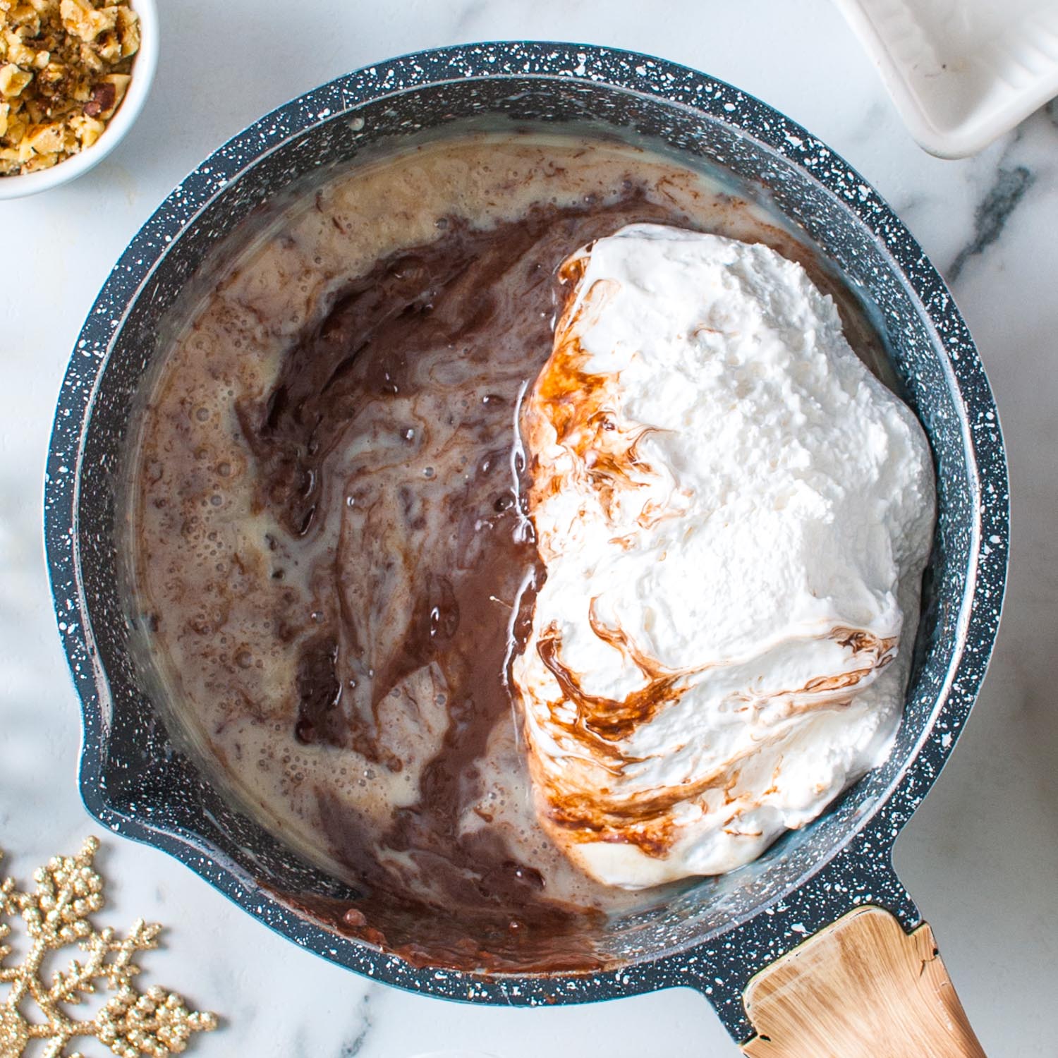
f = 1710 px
the depth at the blue speckled saucepan at <712, 140>?
A: 33.2 centimetres
B: 15.5 centimetres
Answer: A
how far away is the white marshmallow fluff from the camera in this shot
A: 8.0 centimetres
B: 64.0 centimetres
C: 16.0 centimetres
D: 32.0 centimetres
Answer: D
Please report the distance between the lens and the point at <79, 524>.
A: 49.7 centimetres
B: 32.7 centimetres
Answer: B
Please give distance of the white marshmallow fluff at <713, 558> from the blue speckled saucepan at <712, 140>.
A: 11.5 centimetres
B: 8.2 centimetres
Answer: B
What distance separates the melted chocolate at <386, 534> from the camera?
A: 104.3 centimetres
B: 61.2 centimetres
C: 21.1 centimetres
D: 35.9 centimetres
Answer: D
